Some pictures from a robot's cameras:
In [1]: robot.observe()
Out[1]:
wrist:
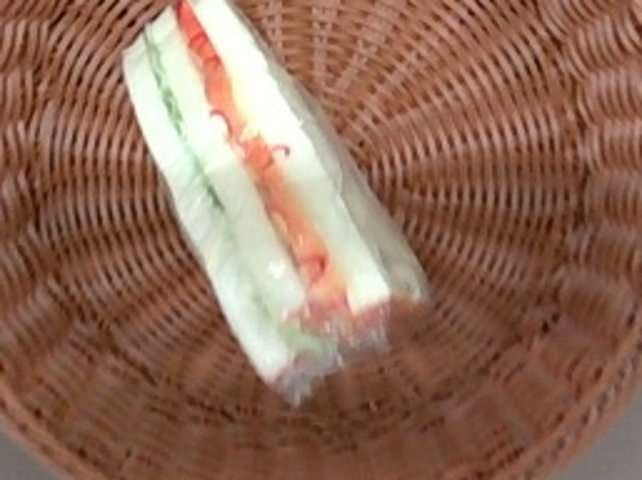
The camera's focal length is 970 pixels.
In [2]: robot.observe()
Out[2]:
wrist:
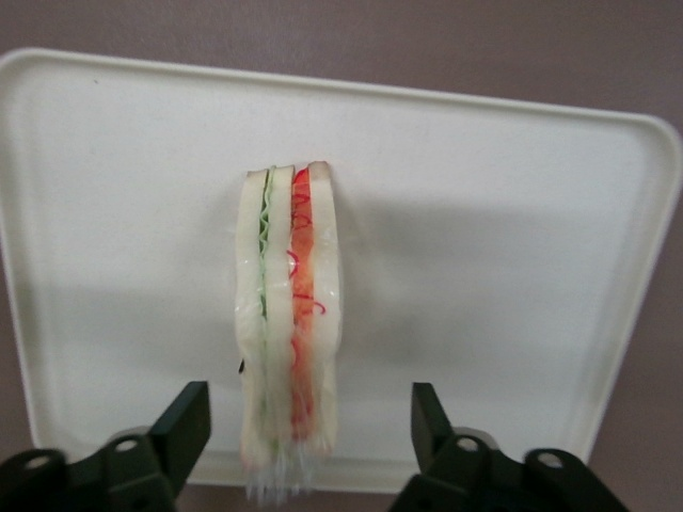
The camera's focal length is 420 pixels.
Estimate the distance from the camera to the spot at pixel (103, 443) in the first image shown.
15.3 inches
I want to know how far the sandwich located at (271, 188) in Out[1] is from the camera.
11.9 inches
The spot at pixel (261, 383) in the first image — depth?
16.1 inches
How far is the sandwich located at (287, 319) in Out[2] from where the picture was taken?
7.1 inches
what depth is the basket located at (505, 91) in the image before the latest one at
14.8 inches
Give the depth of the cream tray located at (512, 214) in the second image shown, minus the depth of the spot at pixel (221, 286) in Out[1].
-2.1 inches
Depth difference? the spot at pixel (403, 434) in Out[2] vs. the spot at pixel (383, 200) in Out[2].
2.0 inches
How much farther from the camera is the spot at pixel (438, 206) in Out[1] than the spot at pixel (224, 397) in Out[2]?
4.4 inches
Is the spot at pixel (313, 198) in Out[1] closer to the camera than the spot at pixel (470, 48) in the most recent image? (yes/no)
no
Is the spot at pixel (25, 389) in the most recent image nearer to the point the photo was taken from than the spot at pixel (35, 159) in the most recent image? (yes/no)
no
